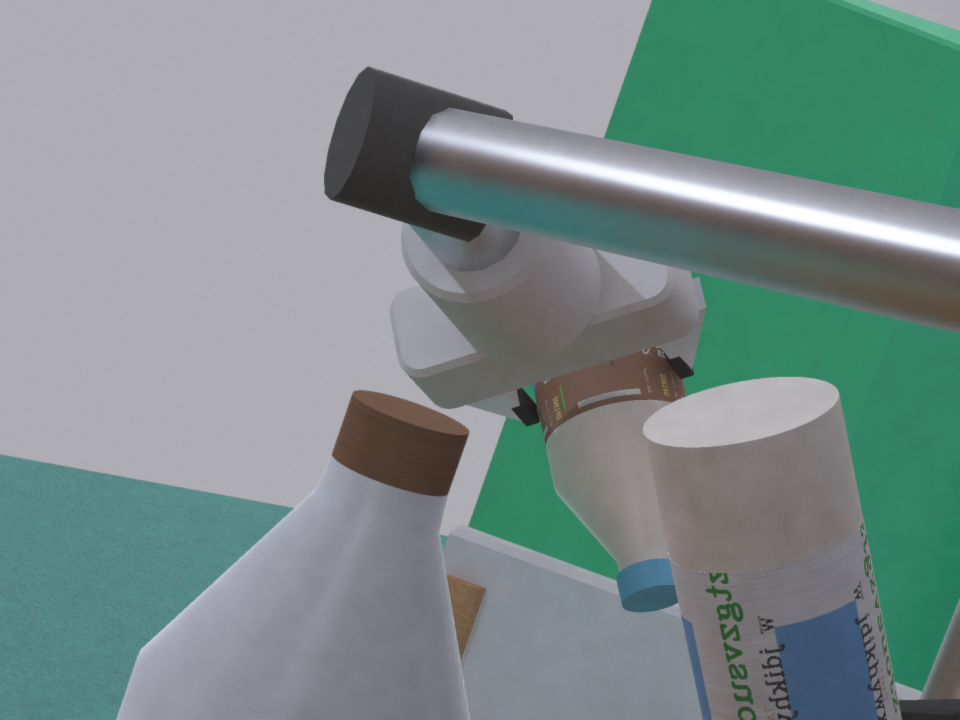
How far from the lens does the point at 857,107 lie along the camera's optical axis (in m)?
2.56

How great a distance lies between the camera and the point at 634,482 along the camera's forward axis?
1.59 m

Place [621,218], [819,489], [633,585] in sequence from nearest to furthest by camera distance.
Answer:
[819,489], [621,218], [633,585]

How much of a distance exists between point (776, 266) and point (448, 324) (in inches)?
12.39

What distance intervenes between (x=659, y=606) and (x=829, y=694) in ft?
1.76

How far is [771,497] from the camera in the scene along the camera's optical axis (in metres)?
1.04

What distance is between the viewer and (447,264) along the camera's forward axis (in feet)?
4.78

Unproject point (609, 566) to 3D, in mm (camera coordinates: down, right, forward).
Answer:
(156, 98, 2689)

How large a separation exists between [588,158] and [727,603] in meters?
0.30

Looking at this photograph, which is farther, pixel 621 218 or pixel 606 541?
pixel 606 541

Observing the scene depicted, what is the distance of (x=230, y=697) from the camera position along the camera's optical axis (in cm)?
83.5

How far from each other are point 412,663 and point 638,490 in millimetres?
747

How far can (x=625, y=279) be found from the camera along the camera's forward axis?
59.58 inches

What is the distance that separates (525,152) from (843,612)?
0.33 m

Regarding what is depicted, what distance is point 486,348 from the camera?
150.5 centimetres

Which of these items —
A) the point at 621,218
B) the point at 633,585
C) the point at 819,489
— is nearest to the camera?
the point at 819,489

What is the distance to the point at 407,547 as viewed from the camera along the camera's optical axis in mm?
850

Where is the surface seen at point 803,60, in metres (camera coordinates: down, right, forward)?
(-0.221, 0.238, 2.616)

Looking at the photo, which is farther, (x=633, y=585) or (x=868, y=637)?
(x=633, y=585)

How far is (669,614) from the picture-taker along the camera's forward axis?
2.25 metres

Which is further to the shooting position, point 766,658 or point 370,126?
point 370,126

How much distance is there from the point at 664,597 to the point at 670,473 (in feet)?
1.78

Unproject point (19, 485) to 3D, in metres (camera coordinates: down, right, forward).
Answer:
(0.202, -0.743, 5.728)
